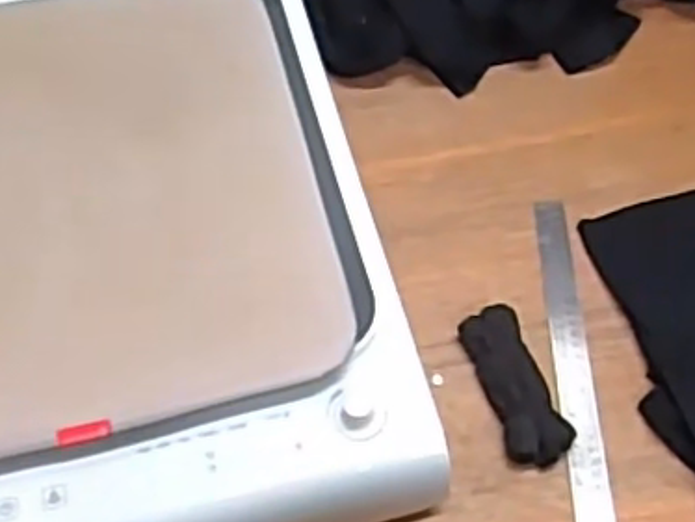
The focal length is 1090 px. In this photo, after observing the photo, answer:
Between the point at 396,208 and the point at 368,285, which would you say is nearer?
the point at 368,285

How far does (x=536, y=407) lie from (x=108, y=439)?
30.7cm

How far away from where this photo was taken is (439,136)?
99.1 cm

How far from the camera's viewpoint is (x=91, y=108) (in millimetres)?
853

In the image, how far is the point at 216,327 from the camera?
2.594 feet

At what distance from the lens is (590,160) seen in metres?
0.960

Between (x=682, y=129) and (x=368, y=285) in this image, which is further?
(x=682, y=129)

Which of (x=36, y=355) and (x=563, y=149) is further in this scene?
(x=563, y=149)

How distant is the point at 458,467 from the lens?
2.668 feet

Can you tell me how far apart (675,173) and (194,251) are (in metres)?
0.430

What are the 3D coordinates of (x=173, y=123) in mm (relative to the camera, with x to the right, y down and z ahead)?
(-131, -105, 844)

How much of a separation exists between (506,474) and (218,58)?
1.273 ft

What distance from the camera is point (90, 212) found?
82.1 centimetres

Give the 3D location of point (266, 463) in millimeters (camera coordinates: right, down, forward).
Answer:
(-54, 137, 747)

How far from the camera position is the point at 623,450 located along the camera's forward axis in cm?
82.3

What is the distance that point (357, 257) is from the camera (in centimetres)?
80.9

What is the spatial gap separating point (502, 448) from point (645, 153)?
1.027ft

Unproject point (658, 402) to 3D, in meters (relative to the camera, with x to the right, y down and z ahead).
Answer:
(0.241, 0.109, 0.827)

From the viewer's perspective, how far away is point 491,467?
81.6 centimetres

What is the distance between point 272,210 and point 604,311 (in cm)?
28.5

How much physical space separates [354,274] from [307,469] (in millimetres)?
146
